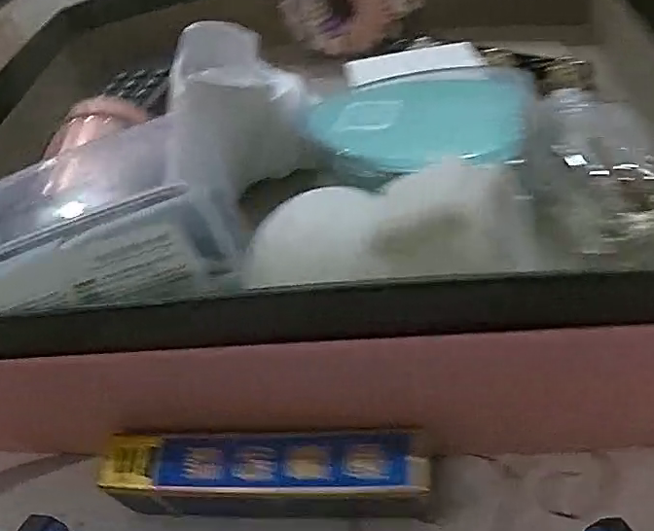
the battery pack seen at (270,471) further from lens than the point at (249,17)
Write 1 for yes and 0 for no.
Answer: 0
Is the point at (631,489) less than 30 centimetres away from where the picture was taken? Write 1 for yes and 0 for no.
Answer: 1
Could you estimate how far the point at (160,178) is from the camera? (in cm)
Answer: 13.7
